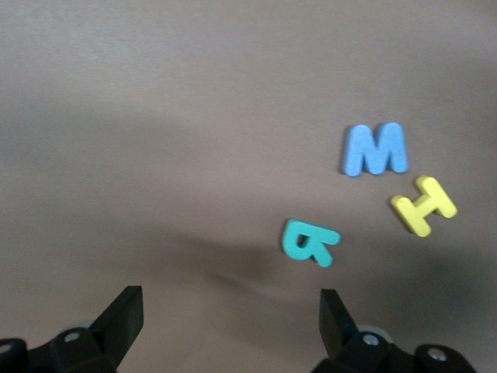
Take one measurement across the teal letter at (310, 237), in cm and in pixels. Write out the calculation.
Real size: about 2.4 cm
Opposite edges: (305, 259), (314, 224)
Size in pixels = sqrt((314 - 305)^2 + (259 - 224)^2) = 36 px
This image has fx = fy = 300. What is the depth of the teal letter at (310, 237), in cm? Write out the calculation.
Depth = focal length * real size / size in pixels = 300 * 2.4 / 36 = 20.0 cm
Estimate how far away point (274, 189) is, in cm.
19.6
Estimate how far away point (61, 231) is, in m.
0.199
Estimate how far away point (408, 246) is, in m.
0.204
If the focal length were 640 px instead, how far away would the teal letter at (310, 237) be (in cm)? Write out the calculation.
Depth = focal length * real size / size in pixels = 640 * 2.4 / 36 = 42.7 cm
